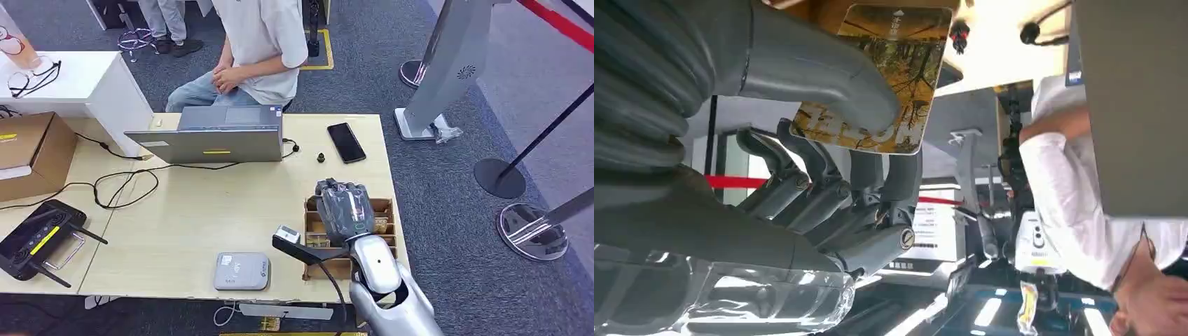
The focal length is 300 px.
Camera-to-pixel (1031, 283) range, in cm?
Answer: approximately 178 centimeters
Let me know whether pixel (1036, 281) is farther from the camera than 400 centimeters.
Answer: no
Range to pixel (1143, 216), in cm?
Answer: approximately 20 centimeters
Estimate the distance that separates pixel (1143, 216) and pixel (1031, 283). Use cm.
Answer: approximately 183 centimeters
